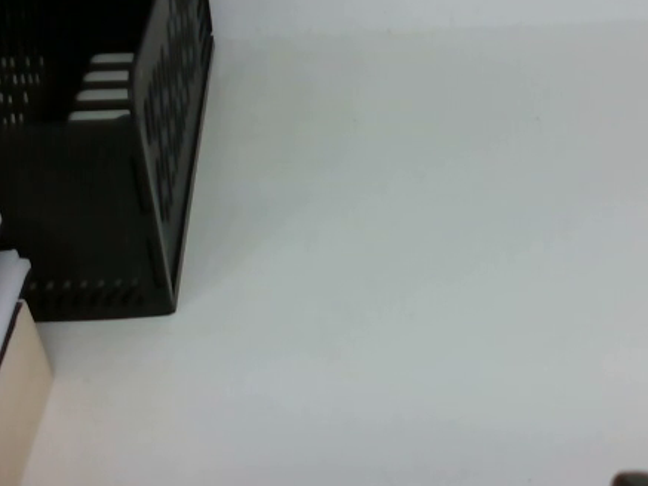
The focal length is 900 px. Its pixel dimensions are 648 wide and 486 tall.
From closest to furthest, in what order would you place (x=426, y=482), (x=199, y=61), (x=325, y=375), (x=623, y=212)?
(x=426, y=482) < (x=325, y=375) < (x=623, y=212) < (x=199, y=61)

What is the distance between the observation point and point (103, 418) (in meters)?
0.33

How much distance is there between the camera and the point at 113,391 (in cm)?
34.4

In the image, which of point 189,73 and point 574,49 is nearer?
point 189,73

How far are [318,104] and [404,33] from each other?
103 millimetres

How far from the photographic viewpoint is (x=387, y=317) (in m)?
0.37

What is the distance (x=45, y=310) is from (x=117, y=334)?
3.2 cm

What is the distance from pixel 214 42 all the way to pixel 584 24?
9.32 inches

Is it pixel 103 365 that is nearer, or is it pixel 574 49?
pixel 103 365

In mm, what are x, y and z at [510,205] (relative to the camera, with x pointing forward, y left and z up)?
(434, -89, 18)

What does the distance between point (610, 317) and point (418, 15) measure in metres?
0.29

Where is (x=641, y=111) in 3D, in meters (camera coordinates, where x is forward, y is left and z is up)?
(0.499, -0.172, 0.071)

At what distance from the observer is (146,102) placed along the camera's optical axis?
1.135 ft

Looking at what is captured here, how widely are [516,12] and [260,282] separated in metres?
0.29

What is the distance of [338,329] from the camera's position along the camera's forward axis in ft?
1.21

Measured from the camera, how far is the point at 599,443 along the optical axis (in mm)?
316

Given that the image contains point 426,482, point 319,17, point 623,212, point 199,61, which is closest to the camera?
point 426,482

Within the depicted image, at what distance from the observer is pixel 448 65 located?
1.805 feet

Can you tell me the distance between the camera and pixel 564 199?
1.430 feet

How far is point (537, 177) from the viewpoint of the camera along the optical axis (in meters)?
0.45

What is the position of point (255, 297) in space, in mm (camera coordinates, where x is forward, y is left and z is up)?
(386, 29, -23)

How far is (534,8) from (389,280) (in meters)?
0.28

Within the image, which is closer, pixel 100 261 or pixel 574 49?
pixel 100 261
